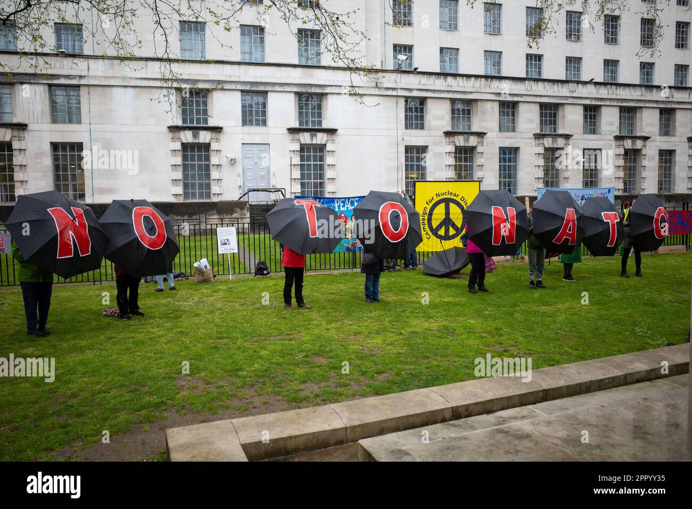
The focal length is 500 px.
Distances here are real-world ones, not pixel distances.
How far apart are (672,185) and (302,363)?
153 feet

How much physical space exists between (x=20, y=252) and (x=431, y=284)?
405 inches

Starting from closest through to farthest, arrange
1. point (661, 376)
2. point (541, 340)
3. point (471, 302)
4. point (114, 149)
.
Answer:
point (661, 376)
point (541, 340)
point (471, 302)
point (114, 149)

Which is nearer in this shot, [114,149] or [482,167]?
[114,149]

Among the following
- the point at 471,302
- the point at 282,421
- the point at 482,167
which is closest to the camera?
the point at 282,421

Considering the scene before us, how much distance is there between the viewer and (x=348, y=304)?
40.0 feet

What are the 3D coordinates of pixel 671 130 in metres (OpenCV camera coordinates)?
(28.29, -10.80, 43.50)

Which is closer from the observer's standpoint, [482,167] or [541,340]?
[541,340]

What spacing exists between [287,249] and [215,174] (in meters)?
22.4

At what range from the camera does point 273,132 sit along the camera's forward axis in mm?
32844

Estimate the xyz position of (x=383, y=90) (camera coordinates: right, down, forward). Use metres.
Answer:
(2.60, -11.32, 34.62)

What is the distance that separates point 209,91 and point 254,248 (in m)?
16.9

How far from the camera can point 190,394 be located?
659cm

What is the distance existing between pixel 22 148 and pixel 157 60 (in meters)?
9.35

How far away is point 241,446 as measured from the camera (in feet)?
15.8

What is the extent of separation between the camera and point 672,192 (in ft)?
142

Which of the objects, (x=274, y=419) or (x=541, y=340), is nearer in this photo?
(x=274, y=419)

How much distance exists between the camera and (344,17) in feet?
114

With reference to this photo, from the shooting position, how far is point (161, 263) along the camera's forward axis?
10227 millimetres

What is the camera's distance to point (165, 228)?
1054 centimetres

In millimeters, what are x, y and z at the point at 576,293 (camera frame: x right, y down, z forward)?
(6087, 1034, 13234)

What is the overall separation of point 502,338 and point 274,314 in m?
4.85

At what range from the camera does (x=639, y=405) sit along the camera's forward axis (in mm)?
5730
